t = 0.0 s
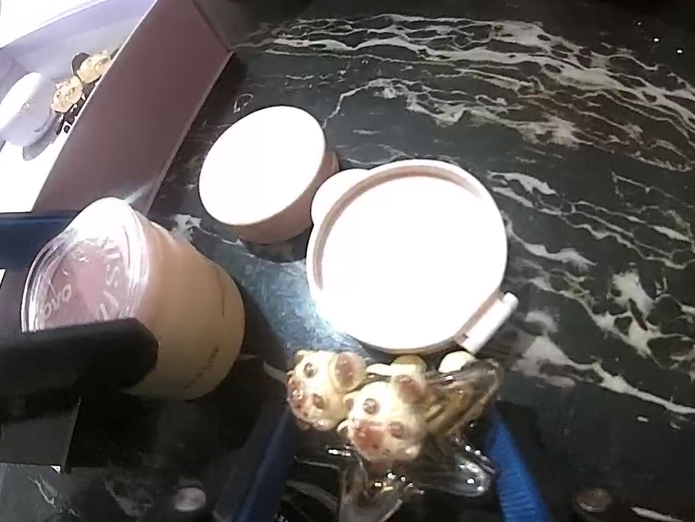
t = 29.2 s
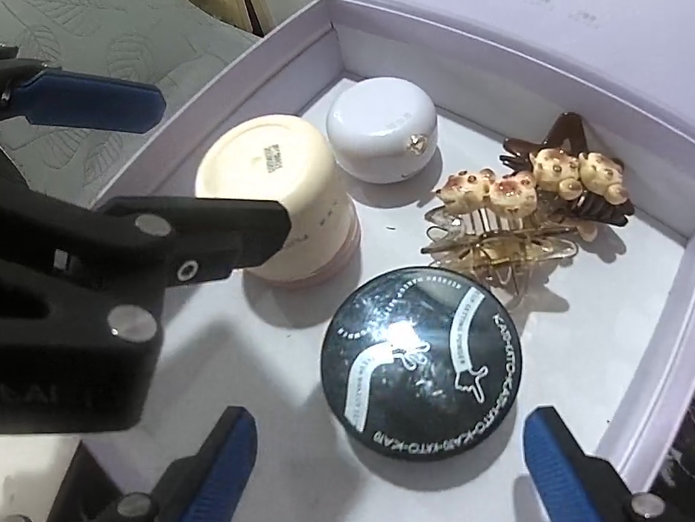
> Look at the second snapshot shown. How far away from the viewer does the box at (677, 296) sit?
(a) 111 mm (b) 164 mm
b
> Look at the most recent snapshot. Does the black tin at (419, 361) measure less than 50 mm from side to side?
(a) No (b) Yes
a
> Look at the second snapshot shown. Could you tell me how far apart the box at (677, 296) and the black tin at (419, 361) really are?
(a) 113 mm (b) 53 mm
a
